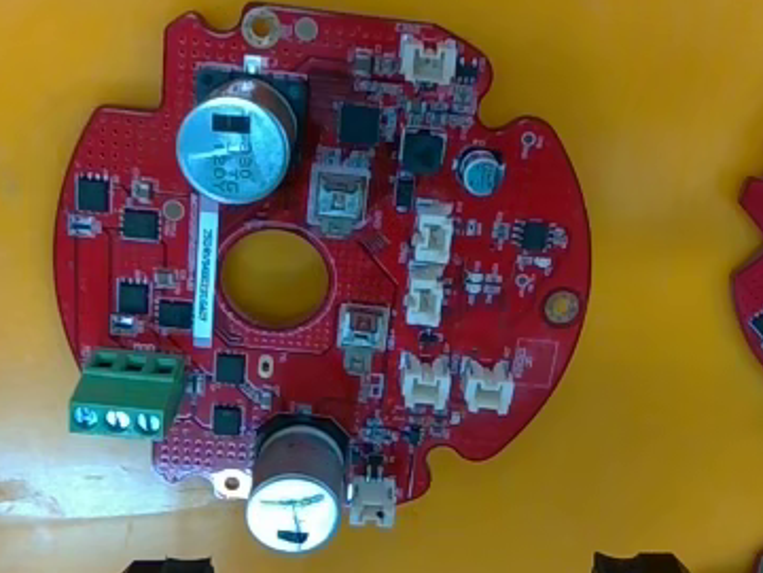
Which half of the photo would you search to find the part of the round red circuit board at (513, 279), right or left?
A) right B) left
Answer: A
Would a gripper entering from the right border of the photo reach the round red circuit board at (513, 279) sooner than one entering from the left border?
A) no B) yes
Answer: B
